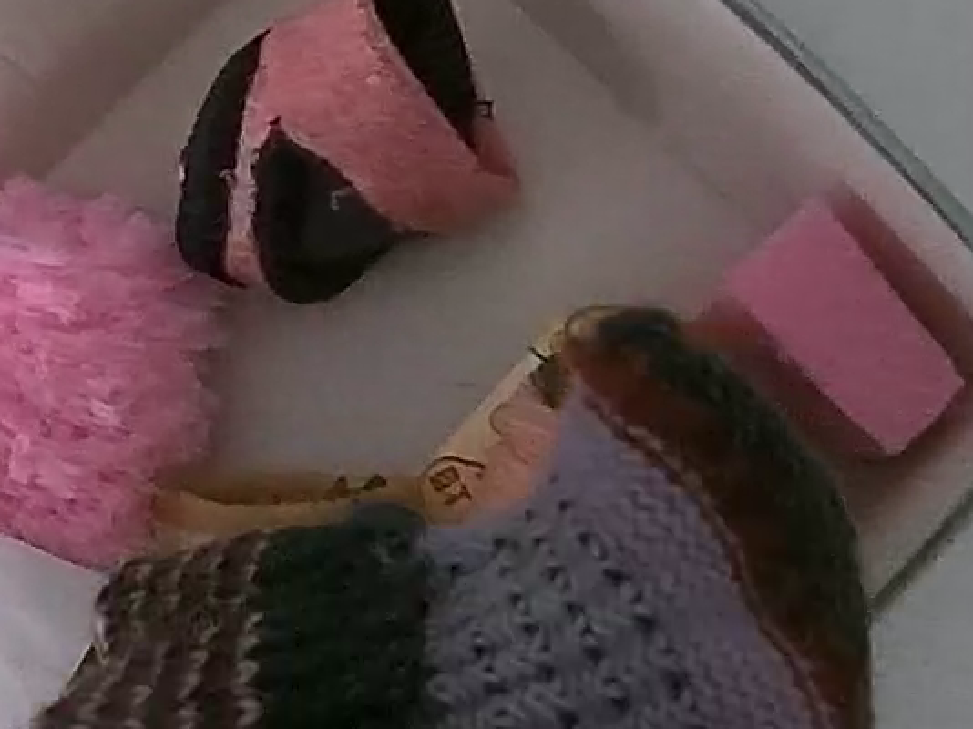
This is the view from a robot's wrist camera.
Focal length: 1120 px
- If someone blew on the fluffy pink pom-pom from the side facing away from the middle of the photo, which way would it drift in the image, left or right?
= right
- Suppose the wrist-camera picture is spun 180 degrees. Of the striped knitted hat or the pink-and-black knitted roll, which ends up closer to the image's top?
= the striped knitted hat
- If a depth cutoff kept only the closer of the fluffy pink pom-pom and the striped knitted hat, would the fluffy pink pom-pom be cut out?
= yes
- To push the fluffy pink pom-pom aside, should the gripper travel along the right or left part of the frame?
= left
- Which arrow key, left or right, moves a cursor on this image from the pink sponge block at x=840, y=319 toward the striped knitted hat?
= left
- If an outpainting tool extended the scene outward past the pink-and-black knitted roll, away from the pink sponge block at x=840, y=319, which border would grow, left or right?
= left
